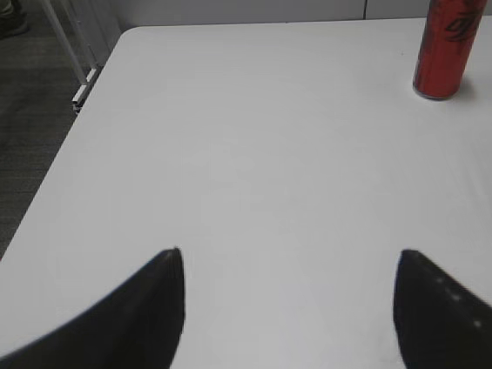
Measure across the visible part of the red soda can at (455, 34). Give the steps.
Real size ~ 5.7 cm
Opposite edges: (425, 26), (474, 39)
Apparent size = sqrt((474 - 425)**2 + (39 - 26)**2) = 51 px
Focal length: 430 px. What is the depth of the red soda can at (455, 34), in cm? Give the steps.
Distance from the camera = focal length * real size / apparent size = 430 * 5.7 / 51 = 48.1 cm
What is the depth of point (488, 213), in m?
0.424
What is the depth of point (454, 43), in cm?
50.0
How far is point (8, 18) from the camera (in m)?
2.141
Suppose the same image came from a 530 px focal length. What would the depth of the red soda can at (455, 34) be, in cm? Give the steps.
Distance from the camera = focal length * real size / apparent size = 530 * 5.7 / 51 = 59.2 cm
